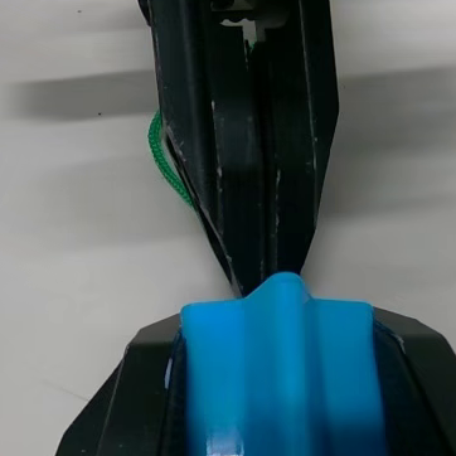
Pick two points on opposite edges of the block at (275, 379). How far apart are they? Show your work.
Physical size ≈ 3.0 cm
Edges: (188, 384), (378, 374)
Apparent size = sqrt((378 - 188)^2 + (384 - 374)^2) = 190 px
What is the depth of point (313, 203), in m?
0.09
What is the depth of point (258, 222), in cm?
8.9
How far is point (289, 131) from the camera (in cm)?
8.9
